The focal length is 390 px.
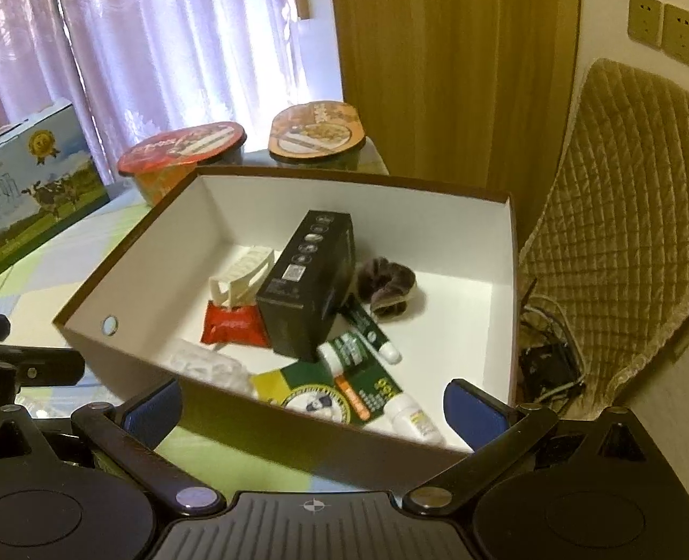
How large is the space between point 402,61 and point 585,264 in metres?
0.500

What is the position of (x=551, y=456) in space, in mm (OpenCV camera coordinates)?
(49, 41, 78)

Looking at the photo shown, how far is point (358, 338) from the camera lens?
33.7 cm

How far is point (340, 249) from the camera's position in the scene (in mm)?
370

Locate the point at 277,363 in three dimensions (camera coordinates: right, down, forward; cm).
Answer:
(-6.2, 7.7, 36.1)

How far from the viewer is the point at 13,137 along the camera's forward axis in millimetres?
425

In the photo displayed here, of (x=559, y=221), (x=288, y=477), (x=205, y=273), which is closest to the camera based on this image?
(x=288, y=477)

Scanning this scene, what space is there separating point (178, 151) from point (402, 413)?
45.9 cm

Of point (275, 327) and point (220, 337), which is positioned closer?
point (275, 327)

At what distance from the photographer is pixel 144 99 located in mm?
1264

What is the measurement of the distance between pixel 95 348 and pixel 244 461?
14.8 centimetres

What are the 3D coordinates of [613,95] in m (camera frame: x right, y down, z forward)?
(0.463, -0.312, 0.514)

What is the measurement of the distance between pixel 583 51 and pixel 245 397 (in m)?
0.851

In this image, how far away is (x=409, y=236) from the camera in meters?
0.399

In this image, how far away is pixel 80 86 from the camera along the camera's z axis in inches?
43.87

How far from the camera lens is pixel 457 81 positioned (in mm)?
646

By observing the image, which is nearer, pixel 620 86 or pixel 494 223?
pixel 494 223

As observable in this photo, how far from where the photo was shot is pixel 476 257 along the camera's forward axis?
0.390 meters

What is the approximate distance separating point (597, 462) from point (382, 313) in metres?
0.324

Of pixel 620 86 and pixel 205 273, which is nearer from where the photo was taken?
pixel 205 273

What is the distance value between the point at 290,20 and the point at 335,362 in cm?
127.6

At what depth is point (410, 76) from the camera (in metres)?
0.629

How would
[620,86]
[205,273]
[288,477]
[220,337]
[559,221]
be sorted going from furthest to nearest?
[559,221], [620,86], [205,273], [220,337], [288,477]
